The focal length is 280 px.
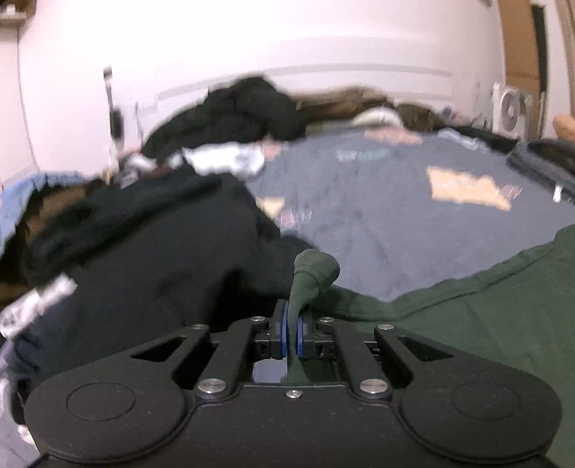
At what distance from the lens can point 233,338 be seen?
0.293ft

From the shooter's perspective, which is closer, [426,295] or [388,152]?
[426,295]

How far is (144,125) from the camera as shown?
133.2 cm

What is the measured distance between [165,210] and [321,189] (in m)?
0.37

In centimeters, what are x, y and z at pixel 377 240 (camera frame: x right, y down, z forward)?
(13.1, 0.9, 39.2)

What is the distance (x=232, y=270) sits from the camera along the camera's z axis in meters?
0.21

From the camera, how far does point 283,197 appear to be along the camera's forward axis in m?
0.56

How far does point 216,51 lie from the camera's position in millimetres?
1186

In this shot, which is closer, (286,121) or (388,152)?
(388,152)

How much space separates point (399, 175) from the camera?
616mm

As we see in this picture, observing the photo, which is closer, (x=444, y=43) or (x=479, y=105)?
(x=444, y=43)

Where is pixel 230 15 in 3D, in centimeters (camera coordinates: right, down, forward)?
(-30.7, -115.2, 110.2)

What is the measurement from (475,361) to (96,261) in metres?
0.28

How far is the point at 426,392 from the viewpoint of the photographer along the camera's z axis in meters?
0.05

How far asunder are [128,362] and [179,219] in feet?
0.66

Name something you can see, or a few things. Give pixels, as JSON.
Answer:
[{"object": "green shirt", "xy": [489, 310]}]

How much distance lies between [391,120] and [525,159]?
0.66m

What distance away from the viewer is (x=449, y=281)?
0.28 metres
